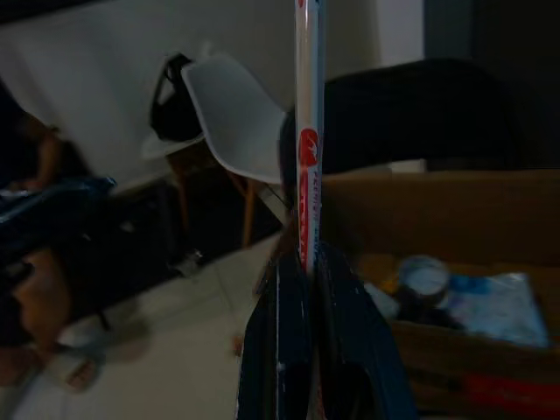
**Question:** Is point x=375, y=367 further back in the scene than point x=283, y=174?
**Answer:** no

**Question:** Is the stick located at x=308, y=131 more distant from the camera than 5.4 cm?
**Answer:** yes

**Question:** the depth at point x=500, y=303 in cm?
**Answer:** Maybe 45.7 cm.

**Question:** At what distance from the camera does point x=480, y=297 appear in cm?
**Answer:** About 47.1 cm.

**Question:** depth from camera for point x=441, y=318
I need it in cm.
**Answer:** It's roughly 46.0 cm from the lens.

